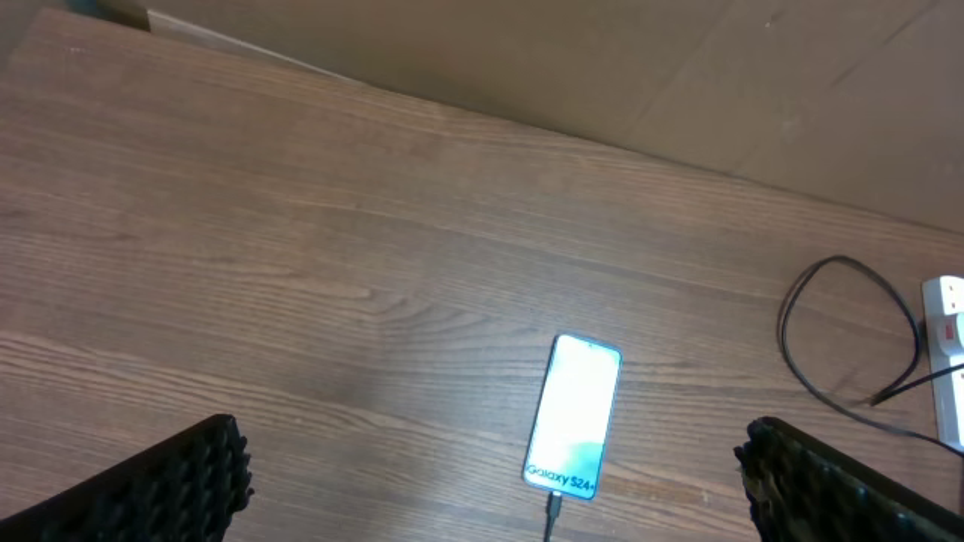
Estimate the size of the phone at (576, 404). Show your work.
Real size: about 15.7 cm
Endpoints: (557, 489), (592, 340)
Apparent size = sqrt((592 - 557)^2 + (489 - 340)^2) = 153 px
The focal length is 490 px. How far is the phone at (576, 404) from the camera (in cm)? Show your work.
Depth = focal length * real size / apparent size = 490 * 15.7 / 153 = 50.3 cm
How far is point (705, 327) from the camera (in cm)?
56.8
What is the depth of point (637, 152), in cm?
63.0
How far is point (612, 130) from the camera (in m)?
0.60
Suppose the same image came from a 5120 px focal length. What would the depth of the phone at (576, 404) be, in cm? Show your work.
Depth = focal length * real size / apparent size = 5120 * 15.7 / 153 = 525.4 cm
